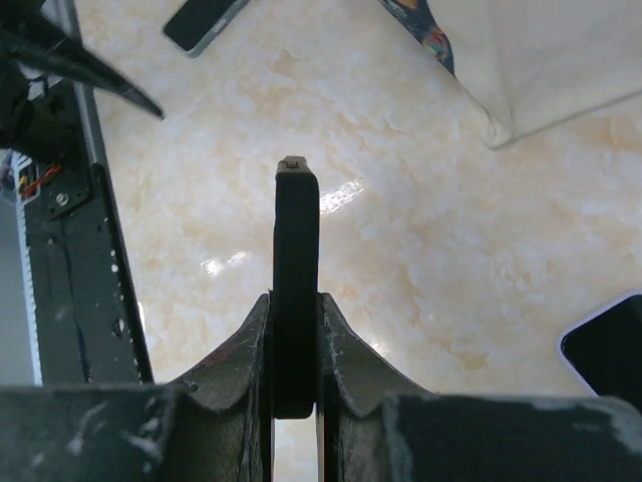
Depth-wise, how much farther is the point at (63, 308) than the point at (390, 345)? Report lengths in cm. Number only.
11
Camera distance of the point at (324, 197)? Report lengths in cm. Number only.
41
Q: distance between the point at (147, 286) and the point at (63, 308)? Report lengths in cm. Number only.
11
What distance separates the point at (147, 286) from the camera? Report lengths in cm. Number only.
44
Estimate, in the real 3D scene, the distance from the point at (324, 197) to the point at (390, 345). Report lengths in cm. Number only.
15
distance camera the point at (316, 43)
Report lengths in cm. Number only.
46
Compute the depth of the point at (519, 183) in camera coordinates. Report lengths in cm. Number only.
36
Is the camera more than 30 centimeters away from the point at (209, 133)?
Yes.
